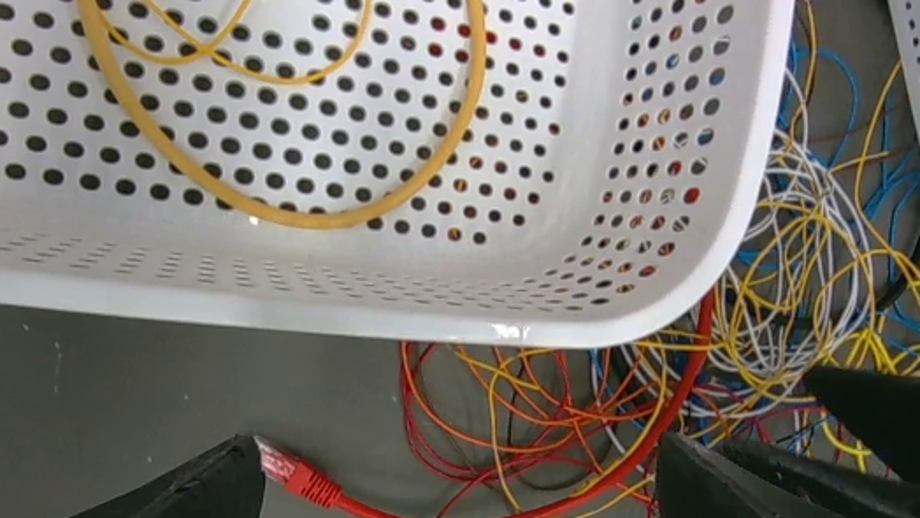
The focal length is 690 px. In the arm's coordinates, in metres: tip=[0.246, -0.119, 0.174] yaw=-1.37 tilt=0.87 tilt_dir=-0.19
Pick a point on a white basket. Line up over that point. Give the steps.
White basket: at (592, 204)
Going straight down, the gripper lands at: (308, 378)
Error right in the image ≈ 0.125 m
Error up in the image ≈ 0.076 m
Image right, in the arm's axes = (cos(yaw), sin(yaw)) = (cos(-1.37), sin(-1.37)) = (0.199, -0.980)
Image up, in the arm's axes = (-sin(yaw), cos(yaw)) = (0.980, 0.199)
Move = error right × image right + error up × image up = 0.125 × (0.199, -0.980) + 0.076 × (0.980, 0.199) = (0.099, -0.107) m
Goal = tip + move = (0.246, -0.119) + (0.099, -0.107) = (0.345, -0.226) m
Length of the move = √(0.099² + (-0.107)²) = 0.146 m
Lined up before moving (within 0.02 m)? 0.146 ≥ 0.02, so no
